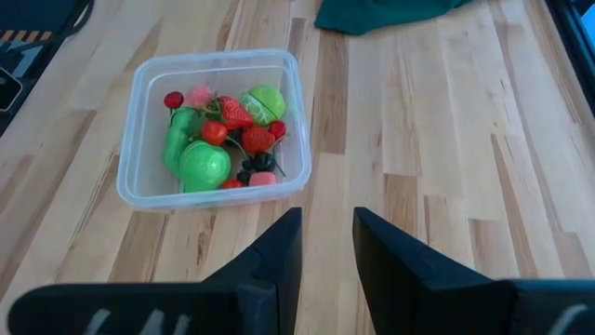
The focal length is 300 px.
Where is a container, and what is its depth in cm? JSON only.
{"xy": [236, 70], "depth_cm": 34.7}
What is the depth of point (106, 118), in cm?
37.6
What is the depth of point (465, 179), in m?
0.347
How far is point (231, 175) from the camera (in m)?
0.335
